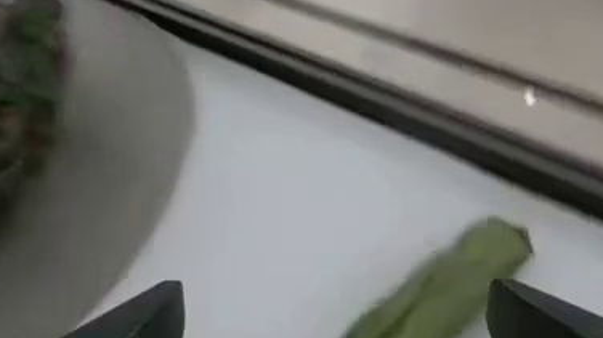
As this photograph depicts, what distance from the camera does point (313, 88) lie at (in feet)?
1.069

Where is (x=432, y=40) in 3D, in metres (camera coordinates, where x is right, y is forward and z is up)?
(0.408, 1.671, 0.398)

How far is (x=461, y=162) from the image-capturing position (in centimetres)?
29.0

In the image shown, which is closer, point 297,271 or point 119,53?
point 297,271

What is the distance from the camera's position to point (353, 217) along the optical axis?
0.888ft

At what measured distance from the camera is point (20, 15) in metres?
0.211

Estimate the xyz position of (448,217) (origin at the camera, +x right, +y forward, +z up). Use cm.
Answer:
(7.5, 26.8, -2.5)

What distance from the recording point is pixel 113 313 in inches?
3.30

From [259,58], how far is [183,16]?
0.073m

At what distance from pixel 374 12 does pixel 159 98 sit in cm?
156.8

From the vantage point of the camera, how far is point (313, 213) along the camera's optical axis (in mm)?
272

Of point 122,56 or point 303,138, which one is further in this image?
point 122,56

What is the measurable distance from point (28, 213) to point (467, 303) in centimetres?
22.8

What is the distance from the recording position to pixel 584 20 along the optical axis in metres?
1.714

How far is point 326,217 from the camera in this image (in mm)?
271

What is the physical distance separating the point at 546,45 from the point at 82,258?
1675 millimetres

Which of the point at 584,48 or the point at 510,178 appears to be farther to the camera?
the point at 584,48

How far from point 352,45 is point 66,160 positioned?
1.470 metres

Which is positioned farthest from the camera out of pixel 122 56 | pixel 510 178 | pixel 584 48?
pixel 584 48

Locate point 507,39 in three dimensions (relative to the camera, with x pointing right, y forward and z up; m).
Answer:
(0.640, 1.665, 0.401)

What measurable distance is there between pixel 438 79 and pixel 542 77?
294mm

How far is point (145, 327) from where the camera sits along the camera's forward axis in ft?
0.265

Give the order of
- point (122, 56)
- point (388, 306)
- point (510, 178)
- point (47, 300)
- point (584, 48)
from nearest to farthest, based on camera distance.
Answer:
point (388, 306) < point (47, 300) < point (510, 178) < point (122, 56) < point (584, 48)
